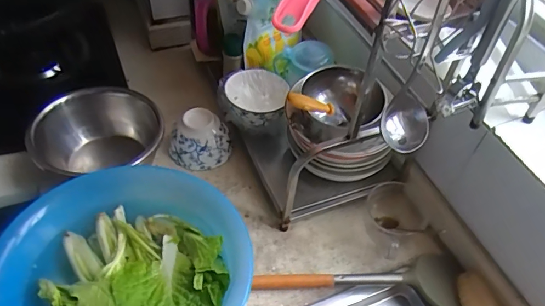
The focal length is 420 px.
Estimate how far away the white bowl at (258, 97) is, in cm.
73.0
